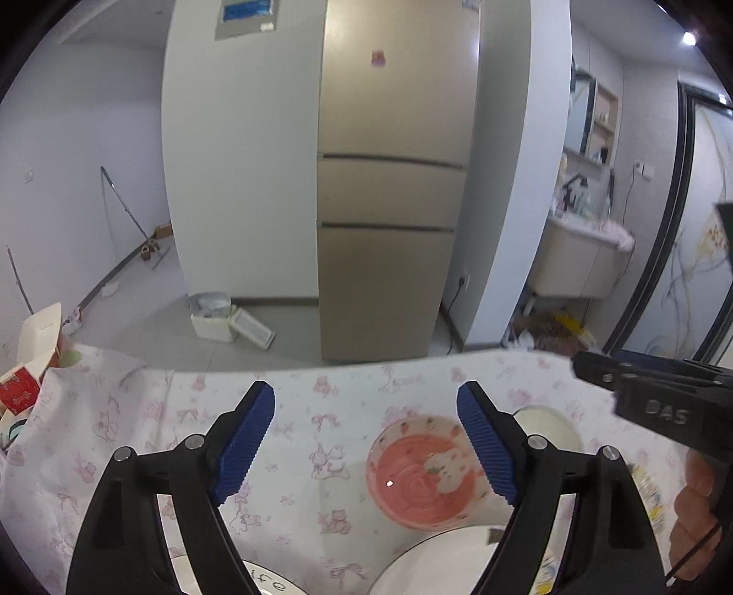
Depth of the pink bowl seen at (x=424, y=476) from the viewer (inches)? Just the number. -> 10.4
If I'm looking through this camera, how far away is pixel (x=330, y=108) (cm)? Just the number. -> 71.2
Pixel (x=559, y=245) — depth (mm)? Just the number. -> 1122
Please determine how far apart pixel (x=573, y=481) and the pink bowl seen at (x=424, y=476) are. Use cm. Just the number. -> 25.2
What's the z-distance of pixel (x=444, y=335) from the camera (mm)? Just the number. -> 1630
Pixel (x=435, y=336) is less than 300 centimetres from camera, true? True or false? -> True
